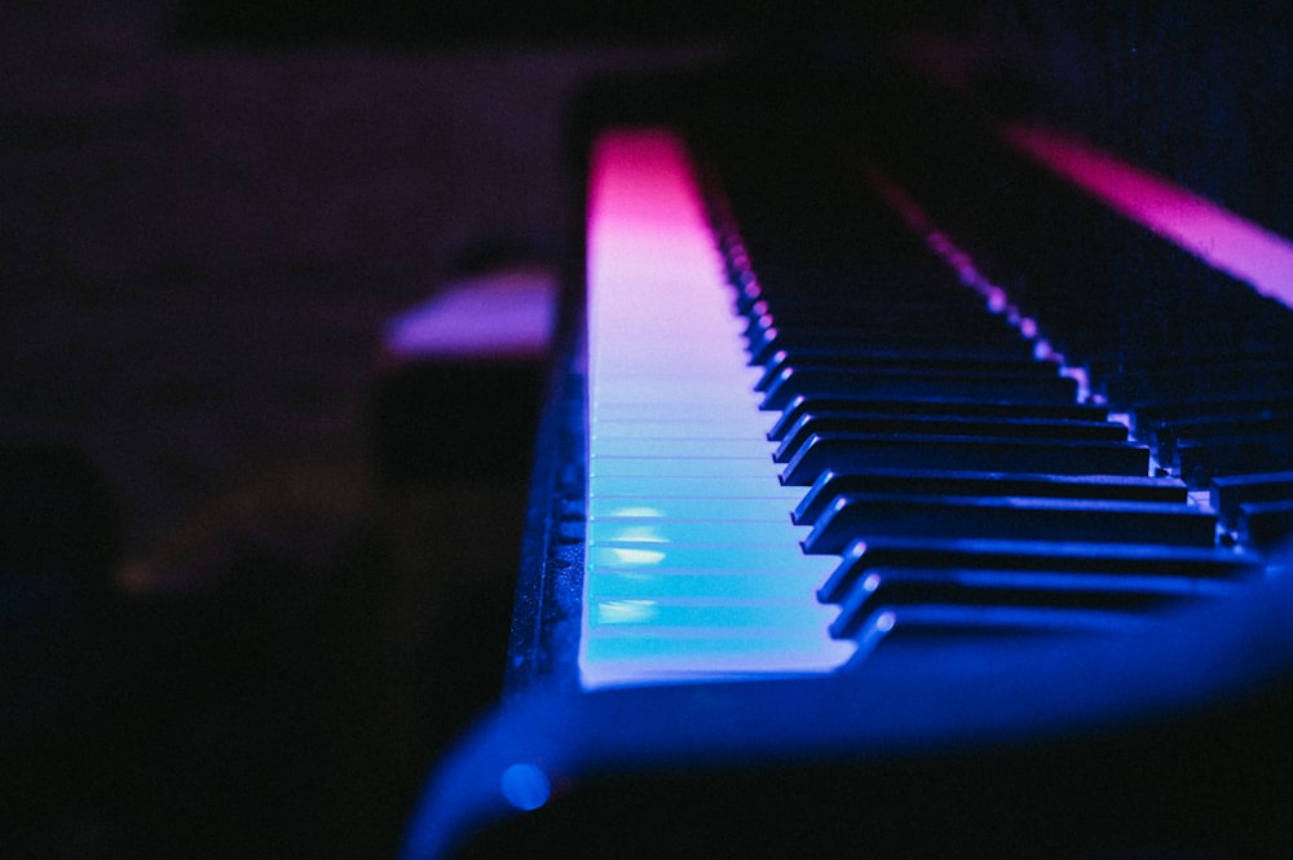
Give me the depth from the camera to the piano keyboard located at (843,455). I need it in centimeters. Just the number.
46.1

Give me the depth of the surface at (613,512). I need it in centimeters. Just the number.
43.5

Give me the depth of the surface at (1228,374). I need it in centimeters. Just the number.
48.1

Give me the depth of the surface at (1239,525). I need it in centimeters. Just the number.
42.1

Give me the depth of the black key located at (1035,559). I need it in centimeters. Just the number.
40.0

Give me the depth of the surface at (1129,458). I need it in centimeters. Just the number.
46.1

